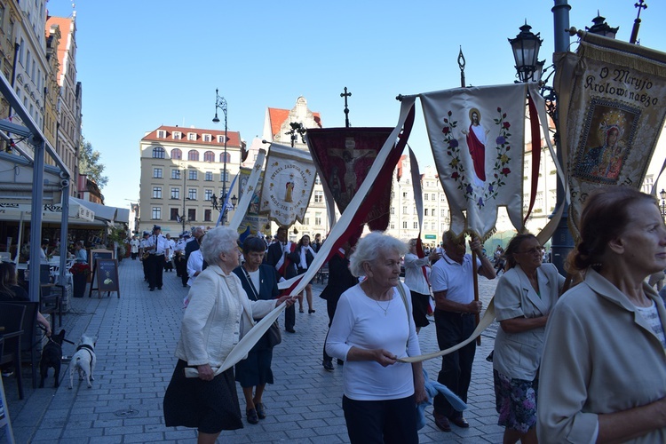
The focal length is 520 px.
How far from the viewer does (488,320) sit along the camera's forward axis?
3.51 m

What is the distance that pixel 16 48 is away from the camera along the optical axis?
77.5 feet

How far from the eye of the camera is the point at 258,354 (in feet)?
17.5

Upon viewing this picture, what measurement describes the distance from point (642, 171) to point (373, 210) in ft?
8.95

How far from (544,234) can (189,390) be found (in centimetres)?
281

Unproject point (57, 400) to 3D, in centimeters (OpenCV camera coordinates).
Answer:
(-312, 201, 586)

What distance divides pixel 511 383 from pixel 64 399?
4.91m

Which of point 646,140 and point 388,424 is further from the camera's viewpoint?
point 646,140

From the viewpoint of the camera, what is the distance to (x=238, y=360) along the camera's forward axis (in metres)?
3.65

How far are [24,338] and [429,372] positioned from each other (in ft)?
17.1

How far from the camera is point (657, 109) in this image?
383 cm

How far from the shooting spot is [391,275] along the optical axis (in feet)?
10.7

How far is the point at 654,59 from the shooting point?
12.1ft

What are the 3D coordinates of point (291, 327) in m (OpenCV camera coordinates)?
(-0.85, 2.17, 10.67)

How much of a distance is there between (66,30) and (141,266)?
33684 millimetres

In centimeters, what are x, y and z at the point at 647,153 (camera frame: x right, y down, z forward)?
(241, -53, 397)

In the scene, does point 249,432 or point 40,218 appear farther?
point 40,218

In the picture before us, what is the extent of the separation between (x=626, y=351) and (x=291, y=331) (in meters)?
9.36

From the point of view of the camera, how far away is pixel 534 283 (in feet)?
12.9

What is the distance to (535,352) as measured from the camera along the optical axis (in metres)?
3.74

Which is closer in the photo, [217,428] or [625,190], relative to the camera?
[625,190]

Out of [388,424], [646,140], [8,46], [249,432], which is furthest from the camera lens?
[8,46]

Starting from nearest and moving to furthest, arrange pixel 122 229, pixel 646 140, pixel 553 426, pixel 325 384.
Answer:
pixel 553 426, pixel 646 140, pixel 325 384, pixel 122 229
